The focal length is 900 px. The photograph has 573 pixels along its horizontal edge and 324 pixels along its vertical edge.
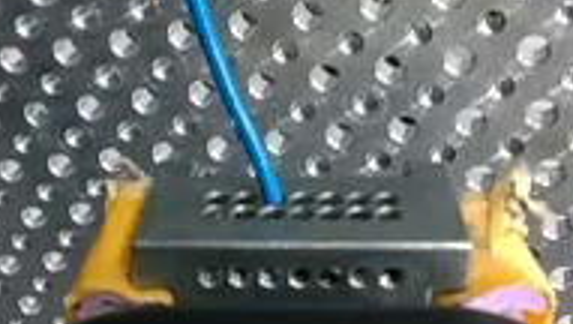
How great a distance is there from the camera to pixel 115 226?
5.01 inches

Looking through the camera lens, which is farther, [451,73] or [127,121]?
[127,121]

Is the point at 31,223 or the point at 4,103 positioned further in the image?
the point at 31,223

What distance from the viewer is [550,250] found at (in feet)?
0.927

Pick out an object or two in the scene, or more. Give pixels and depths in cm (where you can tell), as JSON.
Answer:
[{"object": "blue cable", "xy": [199, 19]}, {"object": "grey metal connector", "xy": [295, 223], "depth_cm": 11.8}]

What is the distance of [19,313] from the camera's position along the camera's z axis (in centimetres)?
35.7

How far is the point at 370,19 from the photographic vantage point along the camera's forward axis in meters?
0.254

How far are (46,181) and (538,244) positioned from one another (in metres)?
0.168

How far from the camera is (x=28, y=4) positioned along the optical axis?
0.278 meters

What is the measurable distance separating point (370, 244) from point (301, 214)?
0.012 meters

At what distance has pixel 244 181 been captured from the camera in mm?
128

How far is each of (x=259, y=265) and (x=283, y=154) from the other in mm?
172

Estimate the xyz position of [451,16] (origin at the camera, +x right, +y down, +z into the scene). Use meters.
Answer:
(0.046, -0.040, 0.248)

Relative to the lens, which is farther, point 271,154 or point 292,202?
point 271,154

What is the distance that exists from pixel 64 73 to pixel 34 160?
4.0 centimetres

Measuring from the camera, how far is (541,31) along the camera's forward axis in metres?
0.245

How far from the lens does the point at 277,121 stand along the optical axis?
28.0 centimetres

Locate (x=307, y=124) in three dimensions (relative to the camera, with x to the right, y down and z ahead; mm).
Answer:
(7, -12, 278)
